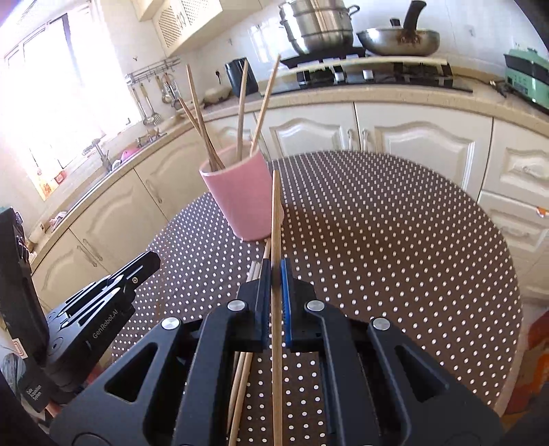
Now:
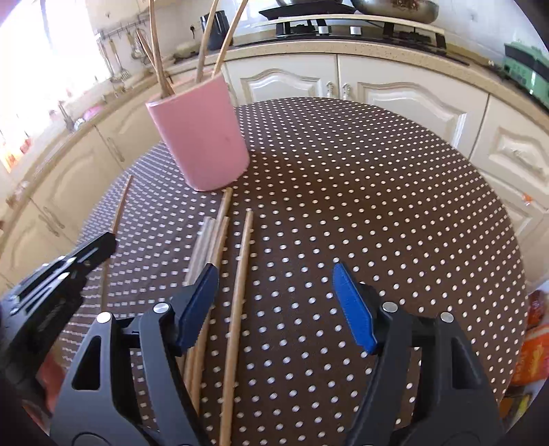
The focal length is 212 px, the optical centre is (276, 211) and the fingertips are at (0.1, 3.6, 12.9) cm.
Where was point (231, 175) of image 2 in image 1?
[270, 228]
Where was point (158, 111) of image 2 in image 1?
[211, 180]
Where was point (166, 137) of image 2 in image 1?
[217, 199]
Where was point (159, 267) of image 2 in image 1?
[214, 299]
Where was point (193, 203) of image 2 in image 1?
[240, 250]
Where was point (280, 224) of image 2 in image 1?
[311, 269]
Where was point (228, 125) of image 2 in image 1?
[267, 191]
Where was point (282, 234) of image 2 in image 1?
[312, 274]
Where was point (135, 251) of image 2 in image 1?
[191, 287]
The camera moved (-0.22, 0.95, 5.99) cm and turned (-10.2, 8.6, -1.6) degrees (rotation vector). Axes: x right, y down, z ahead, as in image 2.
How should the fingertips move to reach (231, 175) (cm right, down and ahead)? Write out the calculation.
In image 1: (270, 228)
Lens distortion: too large to triangulate
Depth by eye ≈ 21.8 cm
Right of the camera = (x − centre x) × depth ÷ focal length = (231 − 276) × 21.8 ÷ 212 = -4.6 cm
Down from the camera = (y − centre y) × depth ÷ focal length = (175 − 211) × 21.8 ÷ 212 = -3.7 cm
From the fingertips = (right, down, depth) − fingertips = (-4.6, -3.7, 21.8) − (0.1, 3.6, 12.9) = (-4.7, -7.3, 8.9) cm
If I closed now, would that point be between the fingertips? no
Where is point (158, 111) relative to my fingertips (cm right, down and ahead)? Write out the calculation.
In image 1: (211, 180)
Lens distortion: too large to triangulate
Depth by eye ≈ 14.9 cm
Right of the camera ≈ -10.4 cm
Down from the camera ≈ -8.8 cm
From the fingertips = (right, down, depth) − fingertips = (-10.4, -8.8, 14.9) − (0.1, 3.6, 12.9) = (-10.5, -12.4, 2.0) cm
If I closed now, would that point be between the fingertips? no
